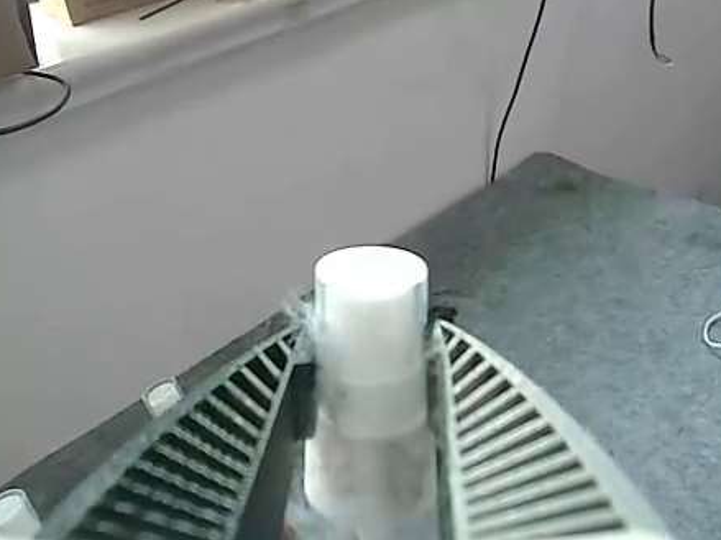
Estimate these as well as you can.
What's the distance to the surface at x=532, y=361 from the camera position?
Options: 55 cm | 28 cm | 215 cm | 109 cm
55 cm
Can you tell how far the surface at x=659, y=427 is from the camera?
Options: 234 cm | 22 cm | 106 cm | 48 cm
48 cm
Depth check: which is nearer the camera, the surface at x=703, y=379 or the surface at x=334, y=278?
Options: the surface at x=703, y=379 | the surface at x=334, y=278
the surface at x=334, y=278
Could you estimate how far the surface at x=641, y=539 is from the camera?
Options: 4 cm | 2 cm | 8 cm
8 cm
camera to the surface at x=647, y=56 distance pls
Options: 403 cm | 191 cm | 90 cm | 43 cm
90 cm
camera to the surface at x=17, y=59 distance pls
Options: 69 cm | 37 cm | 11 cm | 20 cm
37 cm
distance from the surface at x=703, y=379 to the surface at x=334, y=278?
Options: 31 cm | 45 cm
45 cm
